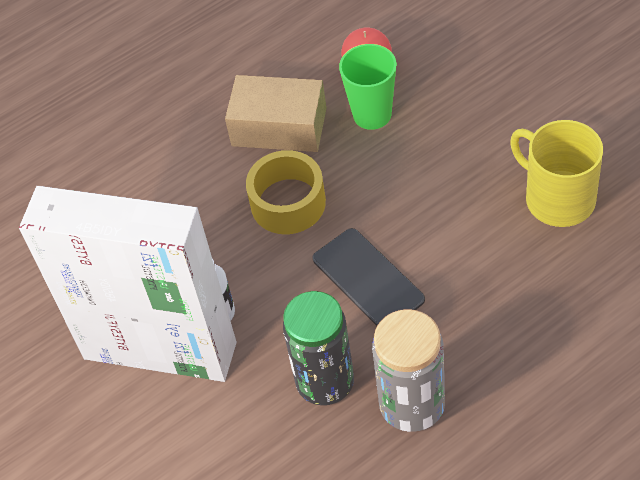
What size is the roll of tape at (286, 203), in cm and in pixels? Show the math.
Actual span ~ 10.6 cm
Endpoints: (279, 151), (291, 233)
Span in the image = sqrt((291 - 279)**2 + (233 - 151)**2) = 83 px
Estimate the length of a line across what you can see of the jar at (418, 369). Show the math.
Actual span ~ 7.2 cm
Endpoints: (375, 371), (443, 369)
Span in the image = sqrt((443 - 375)**2 + (371 - 369)**2) = 68 px
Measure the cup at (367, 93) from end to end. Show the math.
Actual span ~ 11.0 cm
Endpoints: (367, 44), (367, 128)
Span in the image = 128 - 44 = 84 px
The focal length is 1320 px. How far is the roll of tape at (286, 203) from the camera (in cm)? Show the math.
Distance from the camera = focal length * actual span / span in the image = 1320 * 10.6 / 83 = 168.6 cm
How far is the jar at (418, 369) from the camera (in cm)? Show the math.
Distance from the camera = focal length * actual span / span in the image = 1320 * 7.2 / 68 = 139.8 cm
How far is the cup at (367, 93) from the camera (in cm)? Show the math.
Distance from the camera = focal length * actual span / span in the image = 1320 * 11.0 / 84 = 172.9 cm
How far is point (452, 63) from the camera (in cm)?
178.3
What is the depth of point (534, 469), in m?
1.445
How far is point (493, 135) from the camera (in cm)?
170.8
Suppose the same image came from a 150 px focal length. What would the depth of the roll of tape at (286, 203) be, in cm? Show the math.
Distance from the camera = focal length * actual span / span in the image = 150 * 10.6 / 83 = 19.2 cm
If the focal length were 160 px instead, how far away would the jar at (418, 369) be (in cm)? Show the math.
Distance from the camera = focal length * actual span / span in the image = 160 * 7.2 / 68 = 16.9 cm
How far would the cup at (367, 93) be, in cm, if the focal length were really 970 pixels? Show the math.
Distance from the camera = focal length * actual span / span in the image = 970 * 11.0 / 84 = 127.0 cm
